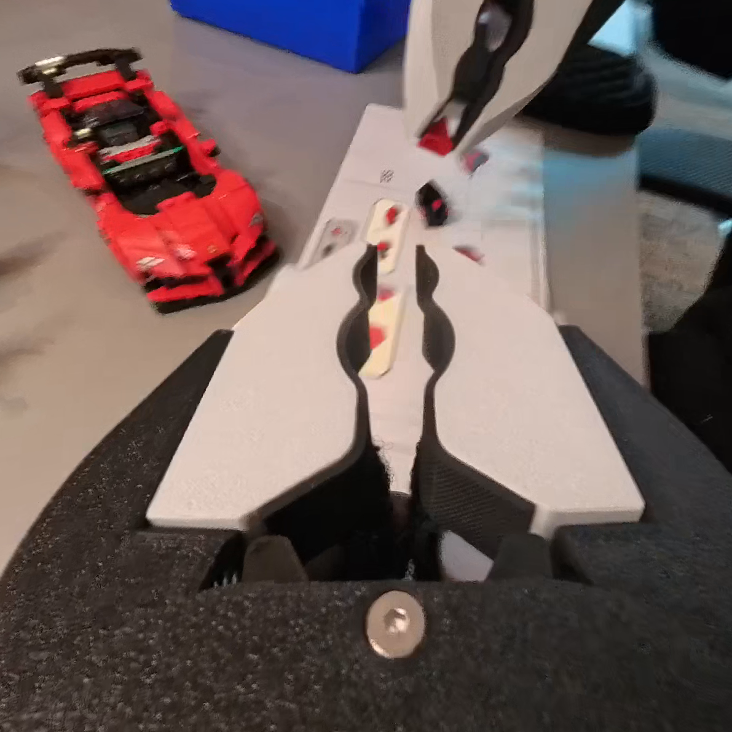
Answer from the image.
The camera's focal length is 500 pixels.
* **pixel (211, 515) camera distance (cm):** 7.0
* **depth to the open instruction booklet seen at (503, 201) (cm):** 28.3
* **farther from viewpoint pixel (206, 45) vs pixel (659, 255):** pixel (659, 255)
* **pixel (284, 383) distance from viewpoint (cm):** 8.6
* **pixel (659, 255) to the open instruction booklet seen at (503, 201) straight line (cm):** 121.4
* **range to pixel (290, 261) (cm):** 25.0
